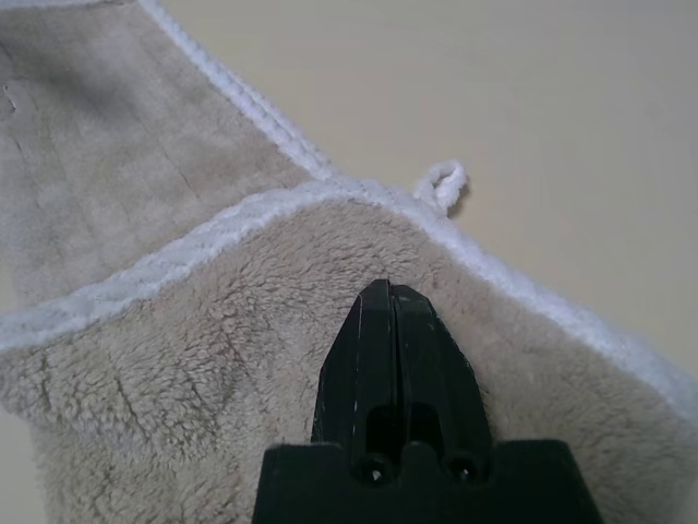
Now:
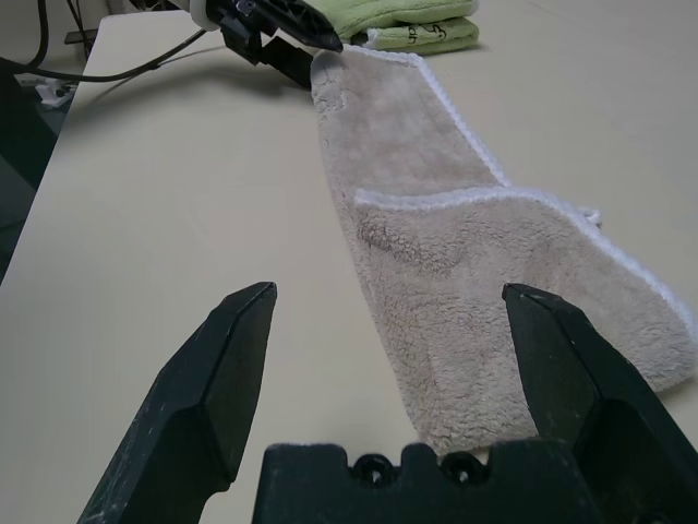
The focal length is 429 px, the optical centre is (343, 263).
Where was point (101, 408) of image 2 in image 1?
out of view
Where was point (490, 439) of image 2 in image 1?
out of view
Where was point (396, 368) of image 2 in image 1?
out of view
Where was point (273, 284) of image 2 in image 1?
out of view
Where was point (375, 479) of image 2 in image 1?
on the gripper
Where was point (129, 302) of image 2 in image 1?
out of view
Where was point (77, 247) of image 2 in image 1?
out of view
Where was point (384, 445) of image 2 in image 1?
out of view
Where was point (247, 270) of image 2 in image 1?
out of view
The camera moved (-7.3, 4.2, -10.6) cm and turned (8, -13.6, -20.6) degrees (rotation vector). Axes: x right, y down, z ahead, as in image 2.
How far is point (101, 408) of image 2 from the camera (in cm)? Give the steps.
In image 1: out of view, so can't triangulate
Depth ≈ 18.3 cm
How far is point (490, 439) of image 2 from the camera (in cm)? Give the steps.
In image 1: out of view, so can't triangulate
Depth ≈ 17.1 cm
